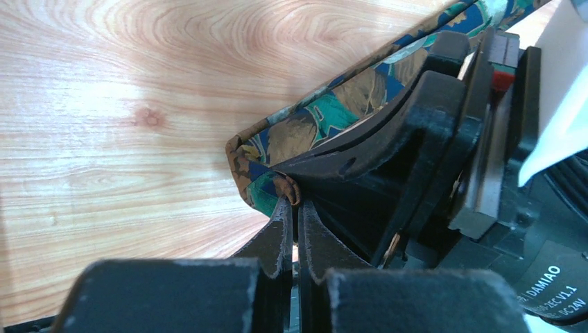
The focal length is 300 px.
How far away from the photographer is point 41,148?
0.499 feet

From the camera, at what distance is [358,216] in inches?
5.03

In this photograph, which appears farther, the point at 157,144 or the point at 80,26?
the point at 157,144

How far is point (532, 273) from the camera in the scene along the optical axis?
0.09 meters

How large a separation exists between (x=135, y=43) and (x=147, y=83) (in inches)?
0.83

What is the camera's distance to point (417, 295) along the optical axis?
3.2 cm

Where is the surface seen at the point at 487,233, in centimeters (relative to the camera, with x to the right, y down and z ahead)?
(4.0, 1.3, 6.2)

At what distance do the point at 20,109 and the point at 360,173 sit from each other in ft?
0.54

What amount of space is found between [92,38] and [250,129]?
9.5 centimetres

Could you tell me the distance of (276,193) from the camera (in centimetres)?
15.0

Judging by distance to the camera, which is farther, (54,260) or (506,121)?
(54,260)

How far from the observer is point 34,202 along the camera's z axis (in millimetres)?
157

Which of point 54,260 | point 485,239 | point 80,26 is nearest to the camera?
point 485,239

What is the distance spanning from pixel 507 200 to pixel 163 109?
170 millimetres

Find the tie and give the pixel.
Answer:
(326, 114)

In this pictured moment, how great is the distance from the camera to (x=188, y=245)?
20.1 centimetres

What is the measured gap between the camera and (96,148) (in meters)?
0.16

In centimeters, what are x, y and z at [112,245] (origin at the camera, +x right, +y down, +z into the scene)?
(-11.3, 4.6, 17.9)
